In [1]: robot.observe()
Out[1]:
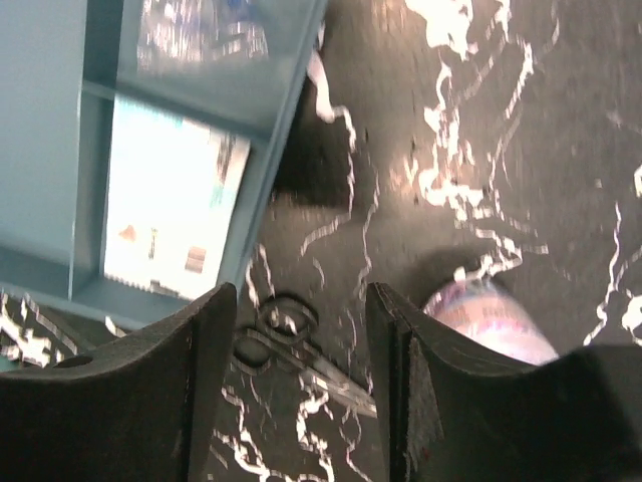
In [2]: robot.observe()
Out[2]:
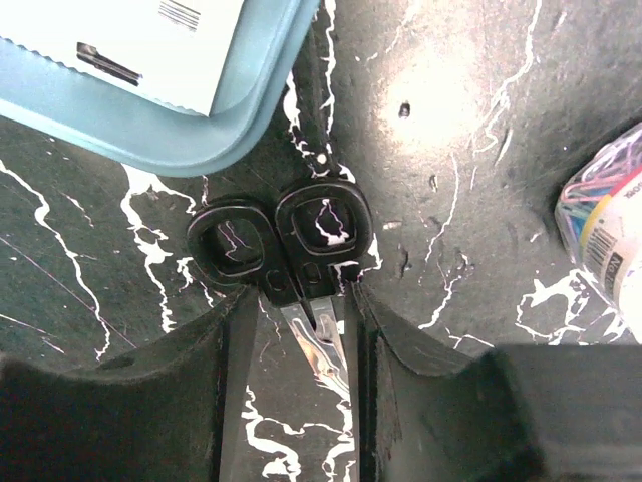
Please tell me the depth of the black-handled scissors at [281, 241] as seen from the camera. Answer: Around 13.4cm.
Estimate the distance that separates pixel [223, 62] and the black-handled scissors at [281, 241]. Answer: Somewhere around 5.8cm.
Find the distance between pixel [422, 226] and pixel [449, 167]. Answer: roughly 2.3cm
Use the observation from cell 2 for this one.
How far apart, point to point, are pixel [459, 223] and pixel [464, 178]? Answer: Roughly 1.7cm.
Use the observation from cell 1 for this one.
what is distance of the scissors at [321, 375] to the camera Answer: 23.9cm or so.
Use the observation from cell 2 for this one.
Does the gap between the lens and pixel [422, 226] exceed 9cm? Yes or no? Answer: yes
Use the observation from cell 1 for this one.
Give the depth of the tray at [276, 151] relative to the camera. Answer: It's 17.7cm away.
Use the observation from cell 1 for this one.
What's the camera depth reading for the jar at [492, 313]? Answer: Roughly 17.8cm from the viewpoint.
